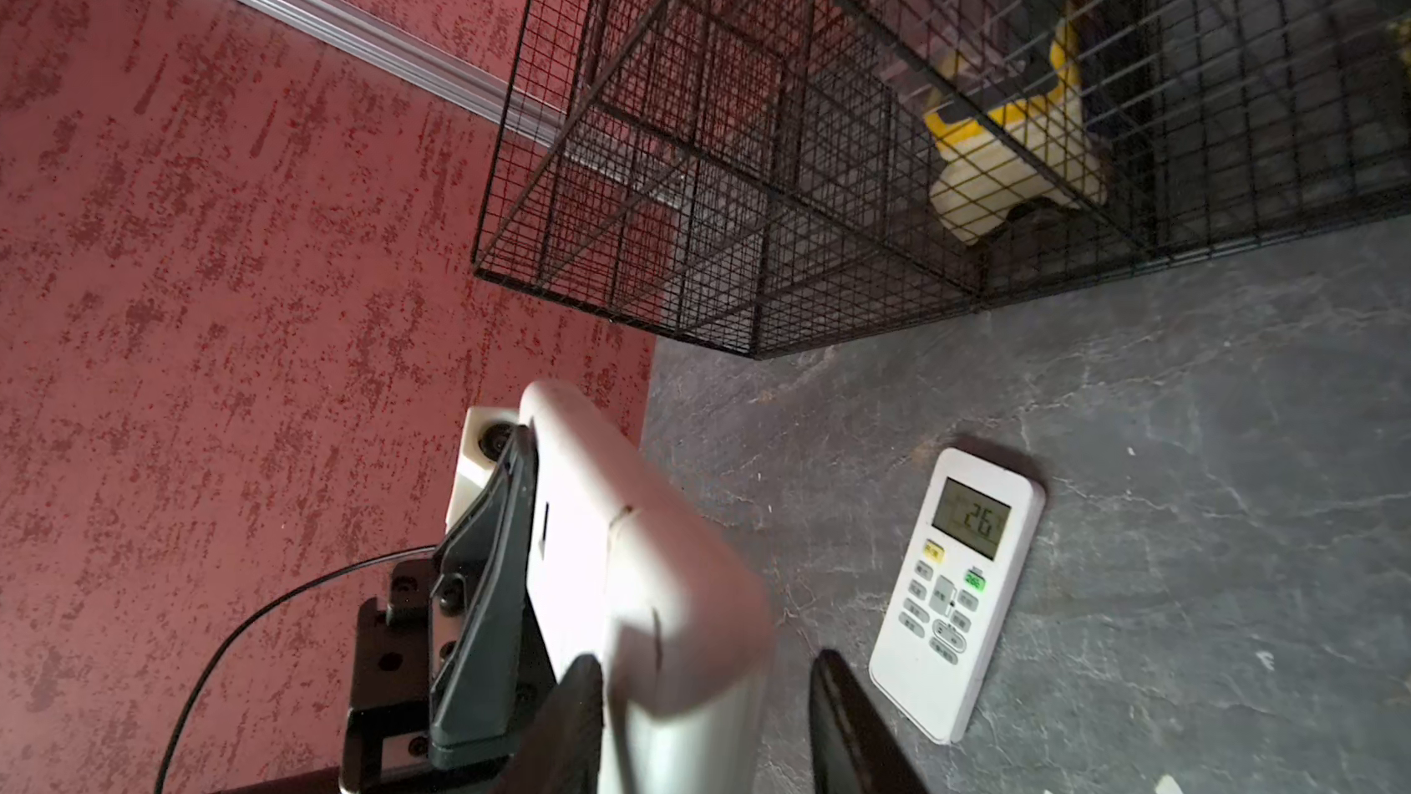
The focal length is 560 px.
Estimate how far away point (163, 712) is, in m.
0.474
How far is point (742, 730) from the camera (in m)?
0.079
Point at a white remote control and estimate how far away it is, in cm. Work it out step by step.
Position in the image: (983, 505)
Edges: (909, 717), (996, 465)
Size in pixels = sqrt((996 - 909)**2 + (717 - 465)**2) = 267 px
True size ~ 12.9 cm
Depth = focal length * true size / size in pixels = 560 * 12.9 / 267 = 27.1 cm
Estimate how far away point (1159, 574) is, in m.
0.231
